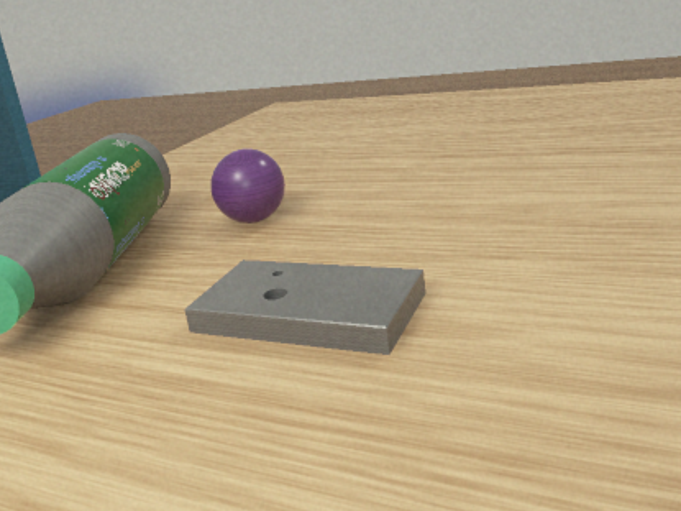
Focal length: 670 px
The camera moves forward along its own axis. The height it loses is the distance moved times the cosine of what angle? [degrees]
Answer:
67
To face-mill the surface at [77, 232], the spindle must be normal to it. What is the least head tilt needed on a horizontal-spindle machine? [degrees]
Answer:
20
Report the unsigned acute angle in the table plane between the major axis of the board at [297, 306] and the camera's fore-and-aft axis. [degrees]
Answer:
65
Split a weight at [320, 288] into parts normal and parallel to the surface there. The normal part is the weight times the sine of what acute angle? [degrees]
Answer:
90
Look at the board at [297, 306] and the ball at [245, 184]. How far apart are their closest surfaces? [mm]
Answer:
64
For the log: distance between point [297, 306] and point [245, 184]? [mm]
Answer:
124
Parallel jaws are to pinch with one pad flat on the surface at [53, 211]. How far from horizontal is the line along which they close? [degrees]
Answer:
48
